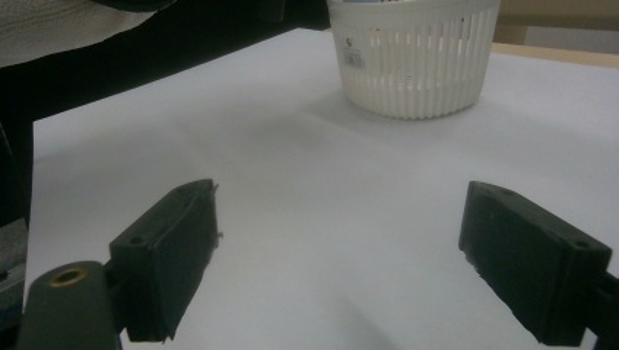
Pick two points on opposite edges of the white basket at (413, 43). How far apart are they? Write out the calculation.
True span ≈ 13.2 cm
Opposite edges: (337, 59), (486, 59)
Apparent span = 486 − 337 = 149 px
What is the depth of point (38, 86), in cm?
52.1
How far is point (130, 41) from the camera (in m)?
0.555
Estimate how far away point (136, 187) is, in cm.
28.0
